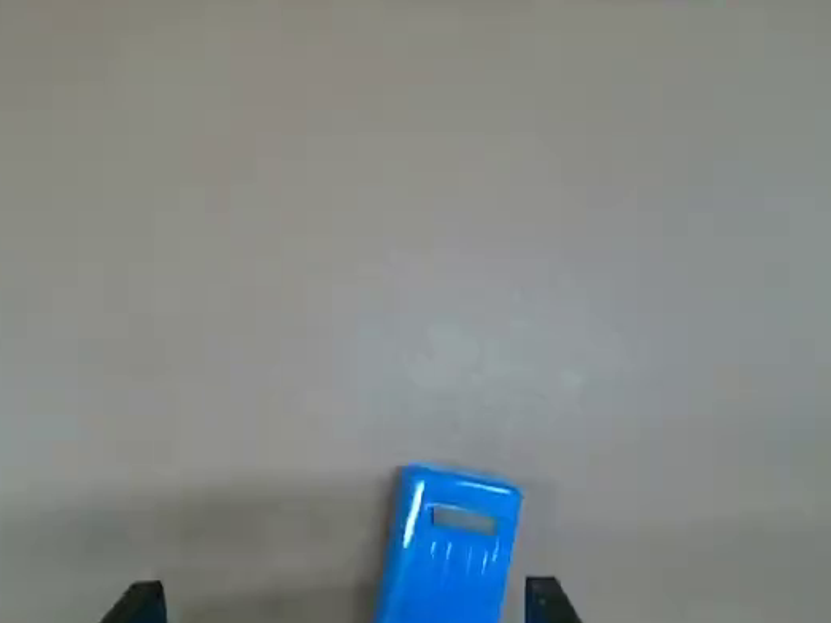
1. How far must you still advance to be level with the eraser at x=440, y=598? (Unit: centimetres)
That'd be 10.8 cm.
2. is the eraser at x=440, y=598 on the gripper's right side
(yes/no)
Yes
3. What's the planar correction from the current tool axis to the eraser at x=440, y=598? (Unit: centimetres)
Move the gripper 3.3 cm right and 6.0 cm down.
